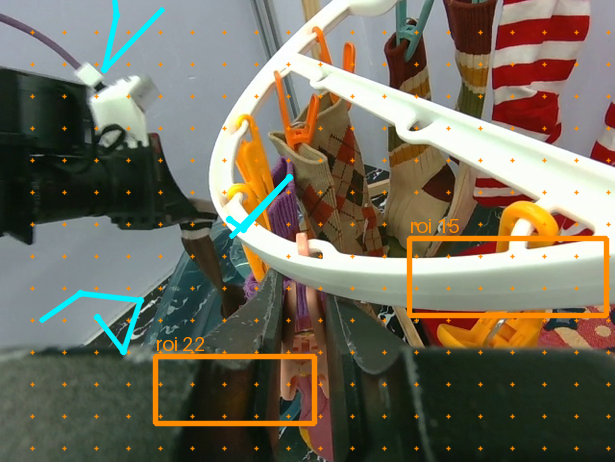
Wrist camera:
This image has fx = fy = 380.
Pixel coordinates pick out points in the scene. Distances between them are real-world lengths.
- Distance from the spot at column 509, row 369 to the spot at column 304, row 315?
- 10.0 centimeters or so.
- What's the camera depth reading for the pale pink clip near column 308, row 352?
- It's 12.6 centimeters away.
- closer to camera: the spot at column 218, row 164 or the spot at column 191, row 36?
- The nearer one is the spot at column 218, row 164.
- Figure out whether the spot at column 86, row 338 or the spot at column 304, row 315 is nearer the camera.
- That's the spot at column 304, row 315.
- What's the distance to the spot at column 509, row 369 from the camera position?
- About 3.2 centimeters.
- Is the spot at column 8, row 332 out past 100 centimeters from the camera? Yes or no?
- No.
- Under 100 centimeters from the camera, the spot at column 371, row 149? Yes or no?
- Yes.
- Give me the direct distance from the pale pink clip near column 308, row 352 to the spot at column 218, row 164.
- Straight line: 12.2 centimeters.
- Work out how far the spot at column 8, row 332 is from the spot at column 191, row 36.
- It comes to 59.2 centimeters.
